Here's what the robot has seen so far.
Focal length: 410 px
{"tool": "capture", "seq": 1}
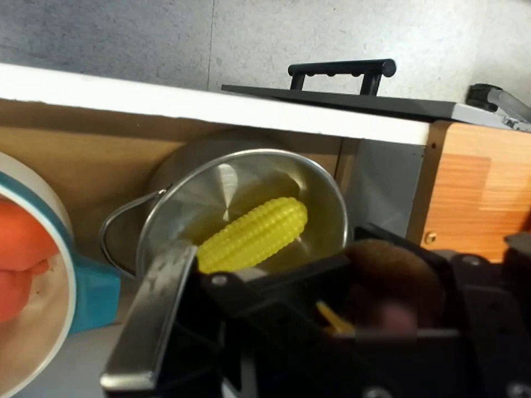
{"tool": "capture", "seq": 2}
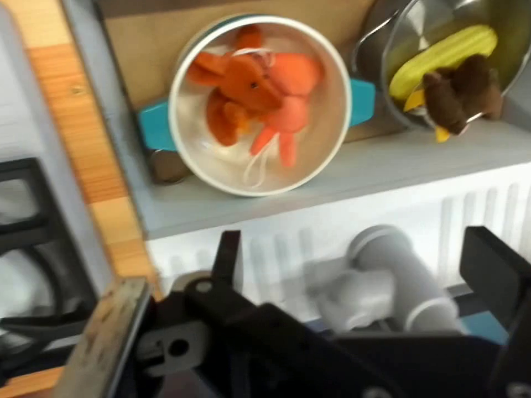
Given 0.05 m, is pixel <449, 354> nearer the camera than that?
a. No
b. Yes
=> a
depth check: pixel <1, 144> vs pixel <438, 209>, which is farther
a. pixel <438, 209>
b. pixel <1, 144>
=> a
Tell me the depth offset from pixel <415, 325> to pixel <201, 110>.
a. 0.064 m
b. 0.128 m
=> a
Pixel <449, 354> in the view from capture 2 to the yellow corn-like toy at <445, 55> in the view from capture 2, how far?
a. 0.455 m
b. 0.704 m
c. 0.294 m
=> c
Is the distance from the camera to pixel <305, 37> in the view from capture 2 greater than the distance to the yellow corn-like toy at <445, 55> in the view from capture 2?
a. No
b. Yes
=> a
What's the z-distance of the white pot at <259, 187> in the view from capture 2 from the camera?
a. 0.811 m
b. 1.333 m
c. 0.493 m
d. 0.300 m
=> d
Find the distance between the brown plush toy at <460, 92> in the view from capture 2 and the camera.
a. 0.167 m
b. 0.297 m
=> b
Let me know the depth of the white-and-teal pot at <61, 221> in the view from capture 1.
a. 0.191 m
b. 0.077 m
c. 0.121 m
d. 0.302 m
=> a
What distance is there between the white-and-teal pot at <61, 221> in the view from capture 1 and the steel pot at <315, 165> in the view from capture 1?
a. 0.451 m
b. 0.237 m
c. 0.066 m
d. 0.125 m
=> d
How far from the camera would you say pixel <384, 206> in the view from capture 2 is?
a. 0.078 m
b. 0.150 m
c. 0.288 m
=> c
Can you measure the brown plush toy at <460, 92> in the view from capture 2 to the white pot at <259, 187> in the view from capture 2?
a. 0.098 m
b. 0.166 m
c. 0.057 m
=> b
